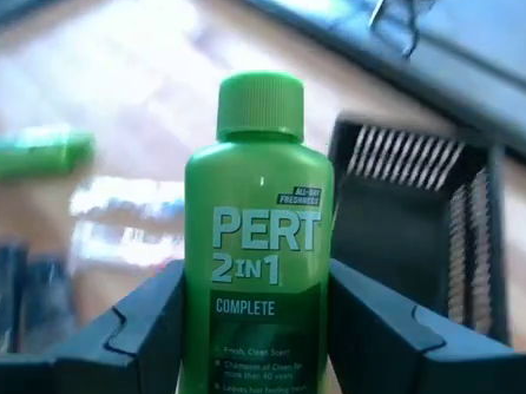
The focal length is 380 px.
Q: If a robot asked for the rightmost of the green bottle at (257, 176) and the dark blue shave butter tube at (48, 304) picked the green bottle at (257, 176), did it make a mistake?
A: No
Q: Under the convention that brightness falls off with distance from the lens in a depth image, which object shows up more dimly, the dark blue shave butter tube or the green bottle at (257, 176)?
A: The dark blue shave butter tube
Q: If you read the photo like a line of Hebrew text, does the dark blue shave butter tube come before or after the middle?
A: After
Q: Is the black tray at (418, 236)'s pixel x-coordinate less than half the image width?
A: No
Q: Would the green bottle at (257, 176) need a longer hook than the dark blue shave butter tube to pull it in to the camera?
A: No
